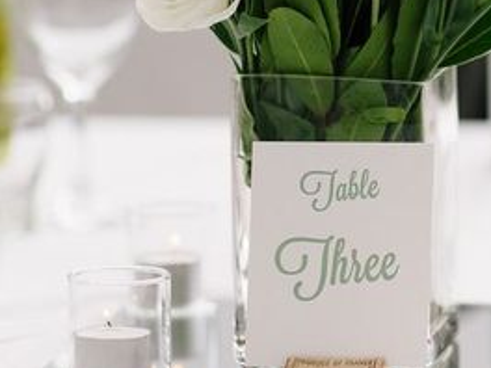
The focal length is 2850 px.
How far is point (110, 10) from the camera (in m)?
1.75
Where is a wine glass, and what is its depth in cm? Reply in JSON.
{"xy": [75, 26], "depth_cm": 174.6}
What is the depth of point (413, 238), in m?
1.27
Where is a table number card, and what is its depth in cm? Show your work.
Position in the image: (339, 251)
Endpoints: (333, 355), (346, 142)
Size in pixels = sqrt((346 - 333)^2 + (355 - 142)^2) = 213 px
Actual size: about 9.5 cm
Distance = focal length * actual size / size in pixels = 2850 * 9.5 / 213 = 127.1 cm
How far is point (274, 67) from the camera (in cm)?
128.9
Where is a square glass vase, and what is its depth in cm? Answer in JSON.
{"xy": [354, 125], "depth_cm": 128.0}
